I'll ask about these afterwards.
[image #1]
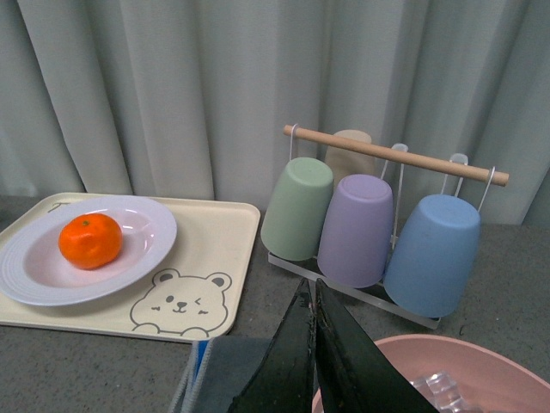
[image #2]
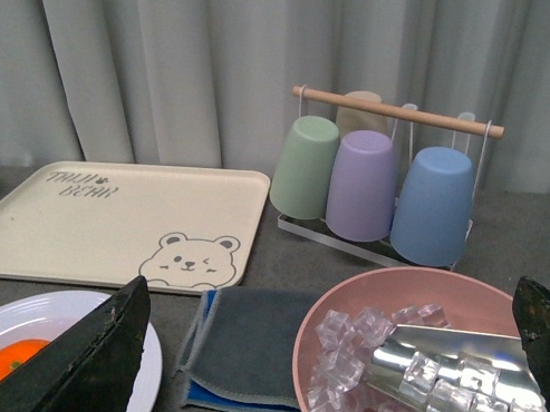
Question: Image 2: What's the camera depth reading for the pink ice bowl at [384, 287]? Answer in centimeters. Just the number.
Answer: 38.3

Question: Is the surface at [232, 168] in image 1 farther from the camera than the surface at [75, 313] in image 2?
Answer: yes

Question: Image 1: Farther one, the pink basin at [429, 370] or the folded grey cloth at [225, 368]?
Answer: folded grey cloth

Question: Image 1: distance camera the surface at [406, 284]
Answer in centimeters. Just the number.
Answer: 33.4

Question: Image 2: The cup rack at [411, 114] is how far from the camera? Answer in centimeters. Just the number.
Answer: 51.1

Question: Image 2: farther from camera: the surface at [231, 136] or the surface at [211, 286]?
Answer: surface at [231, 136]

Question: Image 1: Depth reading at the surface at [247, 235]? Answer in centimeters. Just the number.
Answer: 53.6

